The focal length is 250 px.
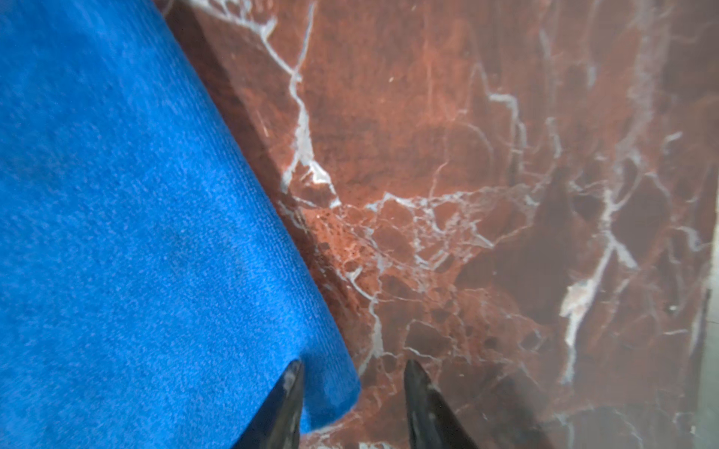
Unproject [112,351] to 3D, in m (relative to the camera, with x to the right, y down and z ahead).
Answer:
(-0.086, 0.042, 0.092)

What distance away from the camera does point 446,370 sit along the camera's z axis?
13.2 cm

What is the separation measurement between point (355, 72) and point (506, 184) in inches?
3.20

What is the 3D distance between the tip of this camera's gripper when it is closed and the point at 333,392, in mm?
23

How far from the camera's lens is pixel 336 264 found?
0.107 metres

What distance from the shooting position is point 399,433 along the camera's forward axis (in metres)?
0.134

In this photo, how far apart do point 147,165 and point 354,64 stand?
0.077 m

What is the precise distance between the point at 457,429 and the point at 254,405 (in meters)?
0.082

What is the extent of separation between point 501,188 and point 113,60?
0.485 ft

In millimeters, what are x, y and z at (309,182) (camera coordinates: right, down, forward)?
(-16, -16, 97)

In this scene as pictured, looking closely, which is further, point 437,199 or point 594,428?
point 594,428

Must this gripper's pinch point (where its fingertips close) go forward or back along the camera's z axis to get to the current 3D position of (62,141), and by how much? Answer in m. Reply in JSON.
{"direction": "back", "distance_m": 0.018}

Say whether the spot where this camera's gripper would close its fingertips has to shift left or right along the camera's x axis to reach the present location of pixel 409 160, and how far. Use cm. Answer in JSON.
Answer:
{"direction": "right", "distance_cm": 2.5}

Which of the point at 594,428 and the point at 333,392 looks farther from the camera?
the point at 594,428

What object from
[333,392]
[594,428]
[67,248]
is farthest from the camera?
[594,428]

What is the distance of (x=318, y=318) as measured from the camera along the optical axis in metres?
0.102

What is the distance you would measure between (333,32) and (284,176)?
50 mm

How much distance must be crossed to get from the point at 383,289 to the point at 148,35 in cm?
11.5

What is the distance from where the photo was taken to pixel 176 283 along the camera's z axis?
0.091m

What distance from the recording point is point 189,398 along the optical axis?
0.101 meters

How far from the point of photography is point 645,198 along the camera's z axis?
0.136 m

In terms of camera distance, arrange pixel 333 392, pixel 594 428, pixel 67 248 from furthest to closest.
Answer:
pixel 594 428
pixel 333 392
pixel 67 248

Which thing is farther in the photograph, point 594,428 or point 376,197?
point 594,428

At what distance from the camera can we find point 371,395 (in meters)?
0.125

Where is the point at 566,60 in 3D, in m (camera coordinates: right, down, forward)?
(0.093, -0.067, 0.109)

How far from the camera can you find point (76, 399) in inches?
3.63

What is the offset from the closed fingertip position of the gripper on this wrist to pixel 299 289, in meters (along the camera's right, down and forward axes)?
(-0.019, -0.028, 0.004)
